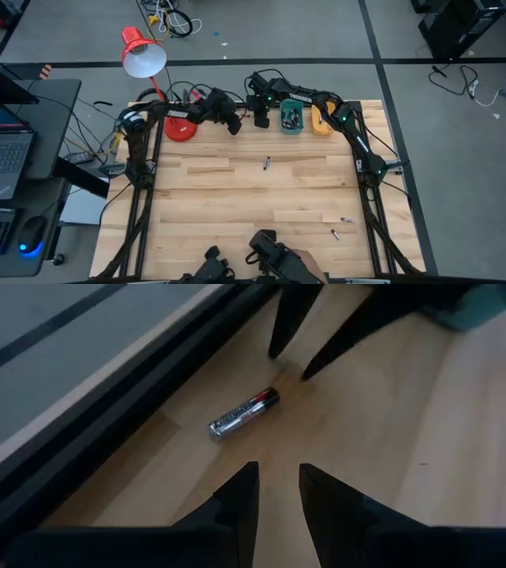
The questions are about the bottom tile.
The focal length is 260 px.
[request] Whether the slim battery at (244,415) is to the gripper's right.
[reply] No.
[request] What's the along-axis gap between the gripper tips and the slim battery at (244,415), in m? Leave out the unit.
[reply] 0.031
